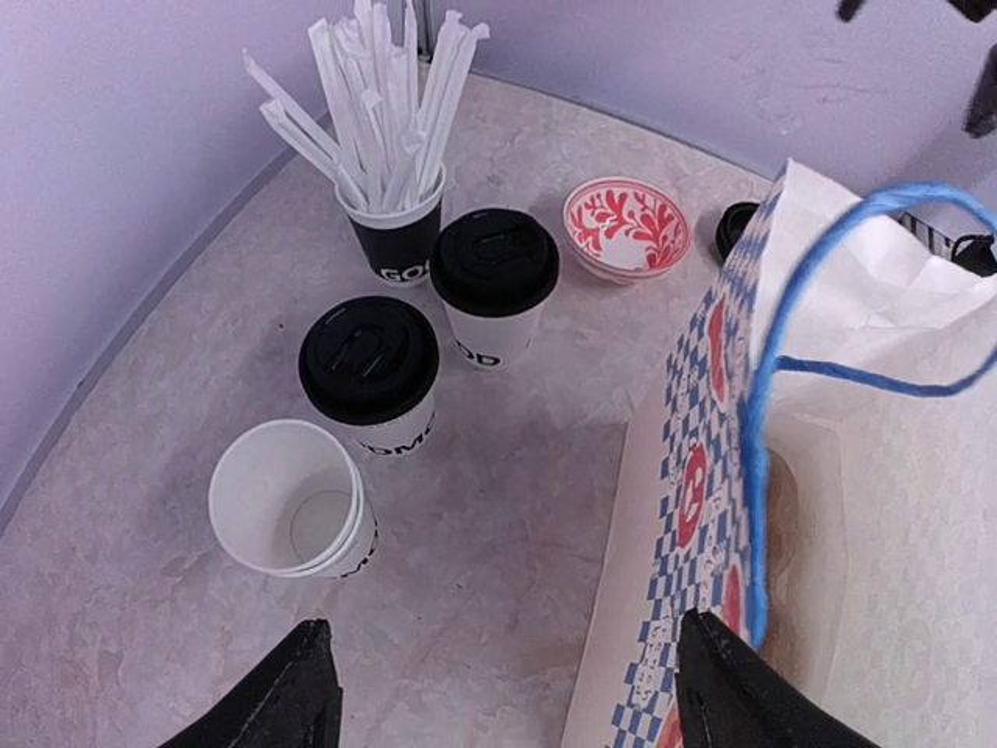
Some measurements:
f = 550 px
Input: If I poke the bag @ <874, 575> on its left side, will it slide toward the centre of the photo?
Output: No.
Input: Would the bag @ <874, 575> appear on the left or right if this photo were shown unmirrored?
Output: Right.
